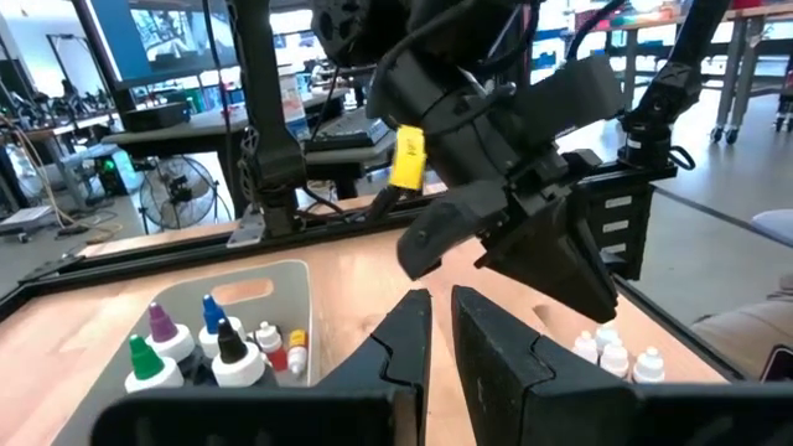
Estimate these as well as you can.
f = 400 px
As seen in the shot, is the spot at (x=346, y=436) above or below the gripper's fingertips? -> Below
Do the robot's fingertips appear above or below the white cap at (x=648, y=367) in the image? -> Above
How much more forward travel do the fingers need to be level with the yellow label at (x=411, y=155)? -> About 5.0 in
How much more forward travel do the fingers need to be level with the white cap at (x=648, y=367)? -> About 4.7 in
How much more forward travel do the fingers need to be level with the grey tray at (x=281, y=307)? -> About 9.4 in
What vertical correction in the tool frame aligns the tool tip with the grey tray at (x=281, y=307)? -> 5.9 in down
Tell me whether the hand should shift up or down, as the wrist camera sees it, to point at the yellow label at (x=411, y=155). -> Up
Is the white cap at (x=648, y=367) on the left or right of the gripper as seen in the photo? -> Right
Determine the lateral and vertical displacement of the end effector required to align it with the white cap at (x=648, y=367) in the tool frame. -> 6.0 in right / 4.8 in down
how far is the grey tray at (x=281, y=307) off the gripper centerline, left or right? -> 4.9 in left
